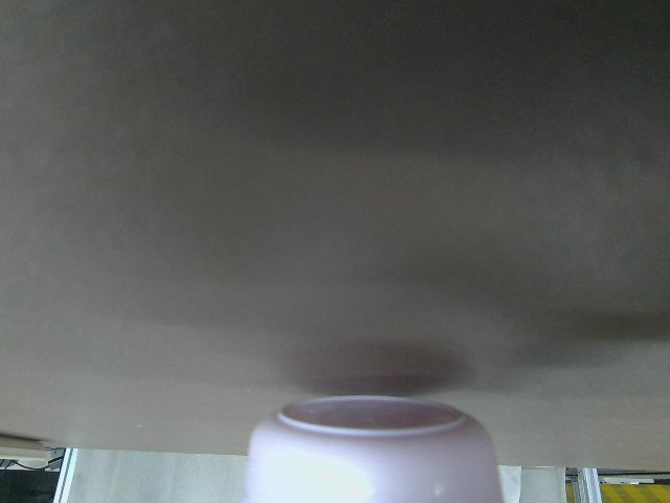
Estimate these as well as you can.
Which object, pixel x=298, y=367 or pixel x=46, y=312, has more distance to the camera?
Pixel x=298, y=367.
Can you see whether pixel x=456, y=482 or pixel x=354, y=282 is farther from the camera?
Pixel x=456, y=482.
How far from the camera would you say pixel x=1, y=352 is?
10.7 centimetres.
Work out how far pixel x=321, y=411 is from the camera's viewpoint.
10.9 centimetres.
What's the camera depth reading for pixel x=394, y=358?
10.0 centimetres.
